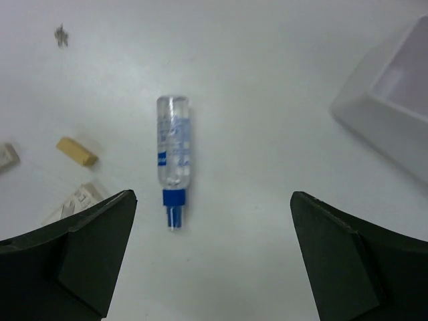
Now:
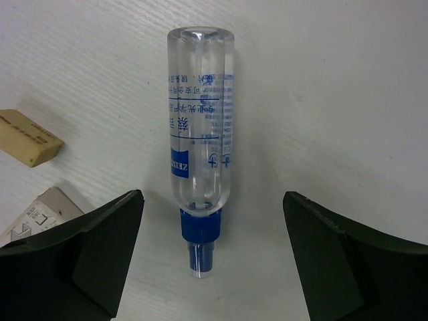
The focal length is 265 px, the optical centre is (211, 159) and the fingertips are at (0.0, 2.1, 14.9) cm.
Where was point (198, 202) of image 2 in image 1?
[172, 181]
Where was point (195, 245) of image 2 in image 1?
[171, 207]
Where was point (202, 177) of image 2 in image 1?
[173, 167]
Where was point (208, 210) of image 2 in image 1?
[178, 186]
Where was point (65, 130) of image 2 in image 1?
[99, 150]
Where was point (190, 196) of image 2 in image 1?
[168, 178]
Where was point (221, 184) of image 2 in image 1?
[184, 172]
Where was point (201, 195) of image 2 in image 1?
[173, 177]
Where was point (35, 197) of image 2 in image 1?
[80, 185]
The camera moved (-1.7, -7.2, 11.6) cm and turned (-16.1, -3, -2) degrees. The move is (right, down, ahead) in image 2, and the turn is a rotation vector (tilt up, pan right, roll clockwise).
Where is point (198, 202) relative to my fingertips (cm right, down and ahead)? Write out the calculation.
Same point in image 1: (172, 181)
Lens distortion: small
Corrected for the turn = (172, 181) rotated by (16.1, 3, 2) degrees = (186, 105)
Shift in y = 105 - 202 = -97 px
Pixels from centre = 105 - 159 = -54 px
Depth = (focal length * move down - pixels from centre * move ahead) / shift = (265 * (-7.2) - (-54) * 11.6) / (-97) = (-1908 - (-626.4)) / (-97) = -1281.6 / (-97) = 13.2 cm
Right of the camera = (x - centre x) * depth / focal length = (198 - 211) * 13.2 / 265 = -0.6 cm
Down from the camera = (y - centre y) * depth / focal length = (202 - 159) * 13.2 / 265 = 2.1 cm
From the fingertips = (right, down, depth) - fingertips = (-0.6, 2.1, 13.2) - (0.0, 2.1, 14.9) = (-0.6, 0.0, -1.7) cm
Would closing now pinch that exact spot? maybe
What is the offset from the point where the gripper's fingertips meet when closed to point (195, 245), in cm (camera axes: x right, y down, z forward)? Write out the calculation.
Same point in image 1: (171, 207)
Lens distortion: small
Corrected for the turn = (171, 207) rotated by (16.1, 3, 2) degrees = (185, 131)
Shift in y = 131 - 245 = -114 px
Pixels from centre = 131 - 159 = -28 px
Depth = (focal length * move down - pixels from centre * move ahead) / shift = (265 * (-7.2) - (-28) * 11.6) / (-114) = (-1908 - (-324.8)) / (-114) = -1583.2 / (-114) = 13.9 cm
Right of the camera = (x - centre x) * depth / focal length = (195 - 211) * 13.9 / 265 = -0.8 cm
Down from the camera = (y - centre y) * depth / focal length = (245 - 159) * 13.9 / 265 = 4.5 cm
From the fingertips = (right, down, depth) - fingertips = (-0.8, 4.5, 13.9) - (0.0, 2.1, 14.9) = (-0.8, 2.4, -1.0) cm
Would closing now pinch that exact spot? maybe
